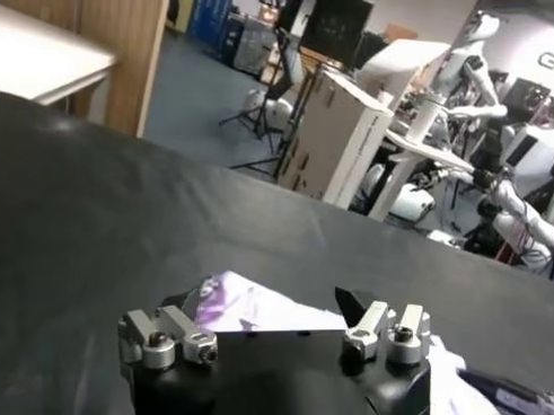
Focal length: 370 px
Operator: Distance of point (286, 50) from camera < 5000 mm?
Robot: Yes
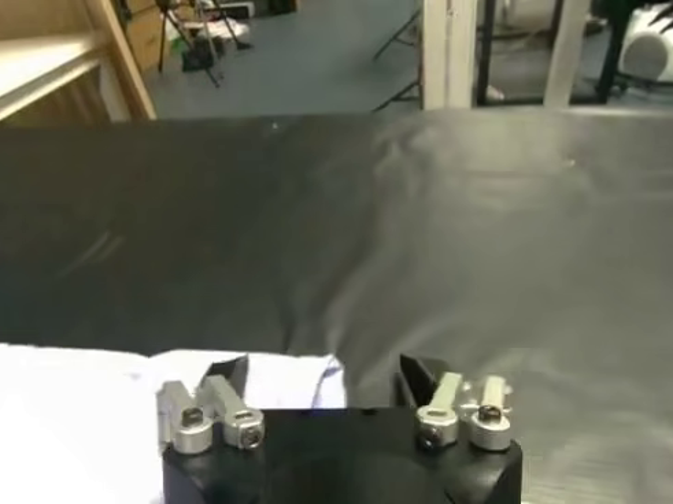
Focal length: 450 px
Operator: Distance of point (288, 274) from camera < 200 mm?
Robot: No
